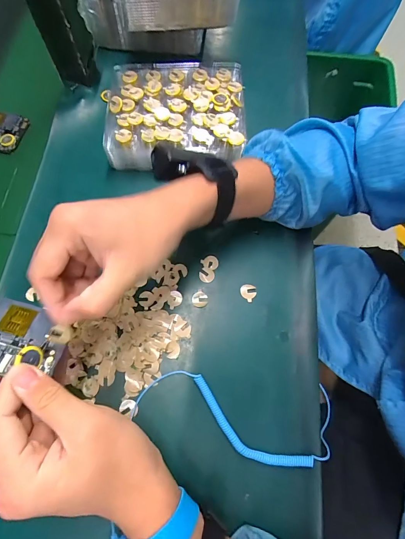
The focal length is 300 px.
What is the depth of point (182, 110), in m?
0.378
